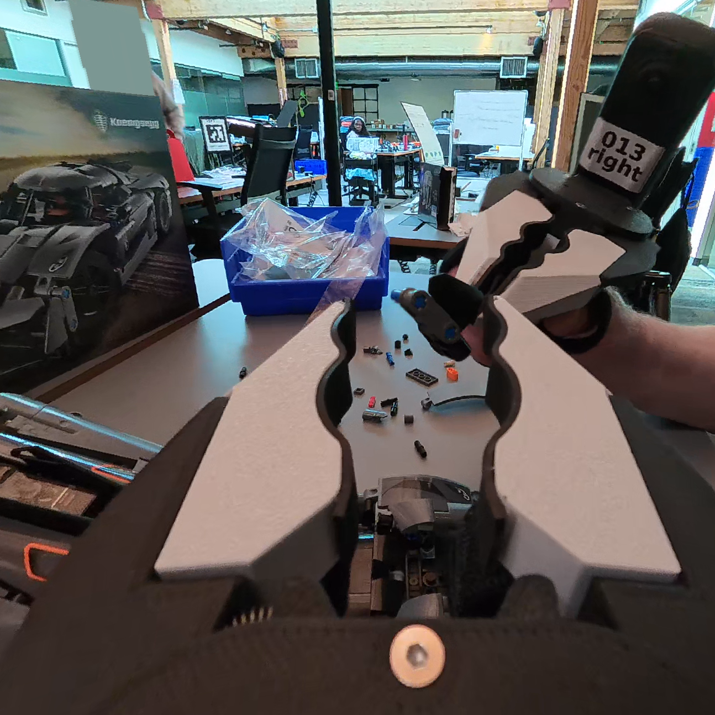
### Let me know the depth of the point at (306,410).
It's 9.1 cm away.

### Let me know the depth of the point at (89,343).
It's 52.4 cm away.

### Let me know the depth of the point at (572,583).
It's 6.0 cm away.

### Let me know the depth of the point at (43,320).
It's 47.4 cm away.

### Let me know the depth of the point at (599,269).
It's 17.6 cm away.

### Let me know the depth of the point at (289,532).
It's 6.9 cm away.

